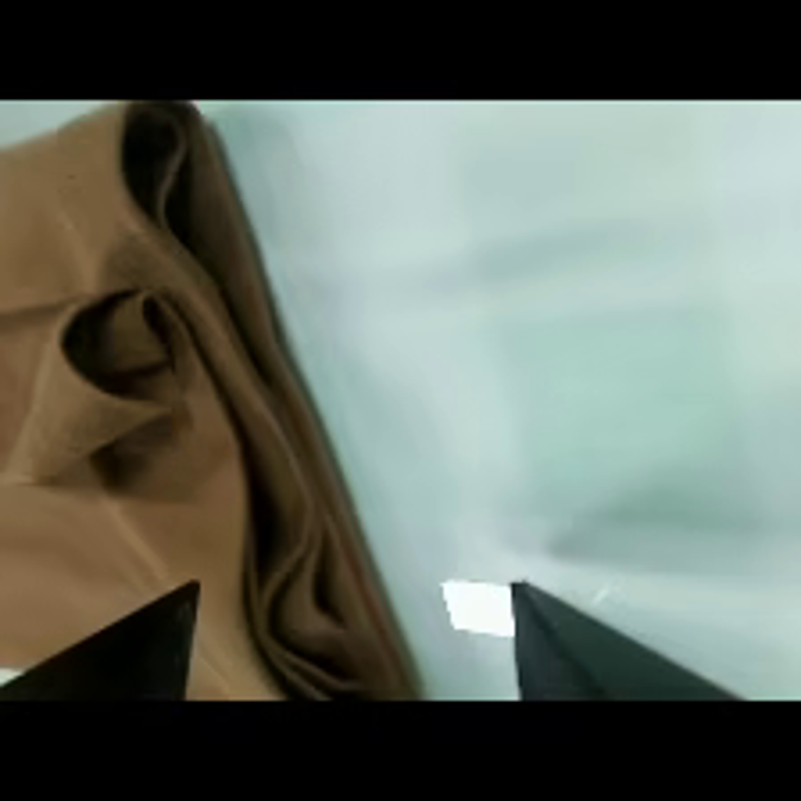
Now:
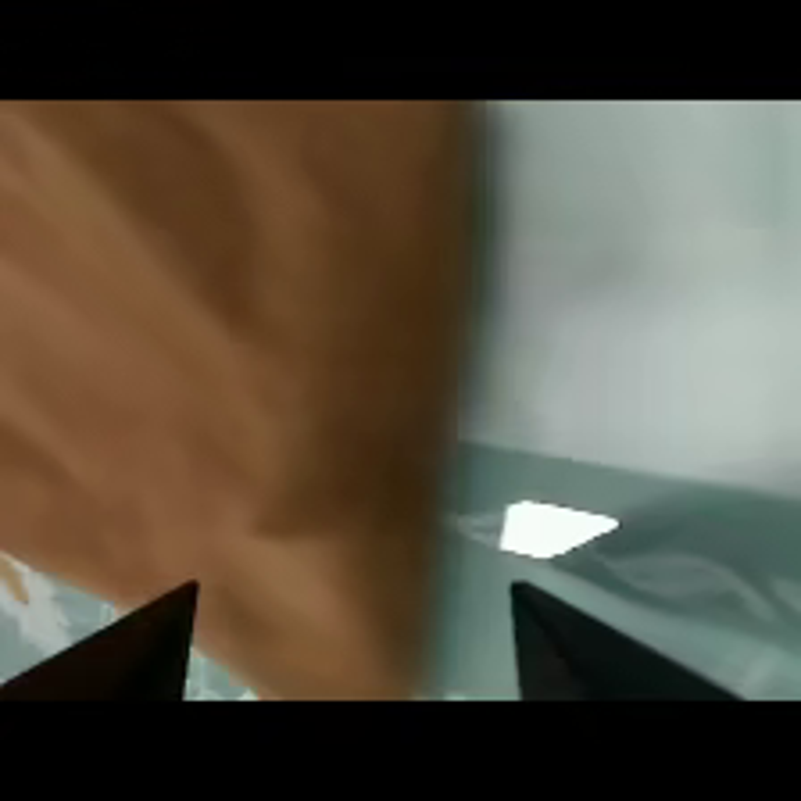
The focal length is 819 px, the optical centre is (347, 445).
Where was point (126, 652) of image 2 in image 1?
on the gripper
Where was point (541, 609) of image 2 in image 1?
on the gripper
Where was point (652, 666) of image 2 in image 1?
on the gripper
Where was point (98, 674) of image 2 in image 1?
on the gripper
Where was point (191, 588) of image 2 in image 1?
on the gripper
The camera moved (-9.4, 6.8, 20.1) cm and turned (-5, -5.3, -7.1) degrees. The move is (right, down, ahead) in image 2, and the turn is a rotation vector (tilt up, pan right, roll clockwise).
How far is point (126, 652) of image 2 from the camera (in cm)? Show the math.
Same point in image 1: it moves with the camera, so can't triangulate
Depth by eye: about 15.0 cm
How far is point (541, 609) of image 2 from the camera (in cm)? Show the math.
Same point in image 1: it moves with the camera, so can't triangulate
Depth by eye: about 17.7 cm
